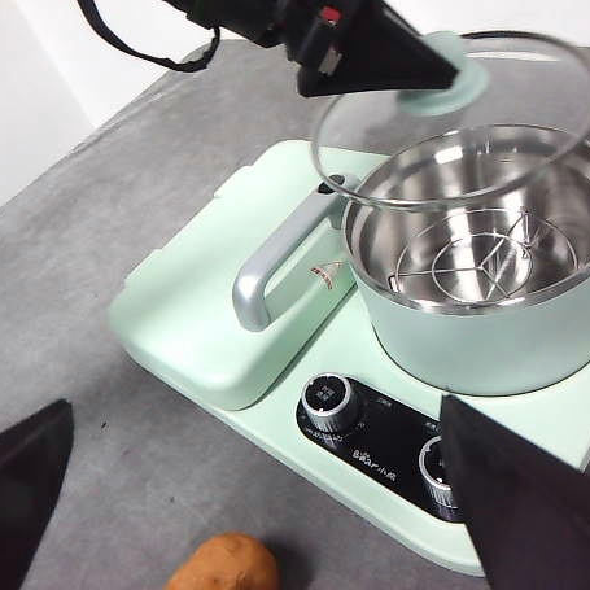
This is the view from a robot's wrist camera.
Euclidean distance, fingertips → the potato at <222, 563>, in metres? Roughly is fine. -> 0.27 m
side-to-side offset of the steamer at <494, 285> from fingertips
Report lengths in metres. Roughly is fine. -> right: 0.15 m
How much more must the gripper move forward for its fingers to be level with the steamer at <494, 285>, in metres? Roughly is fine. -> 0.24 m
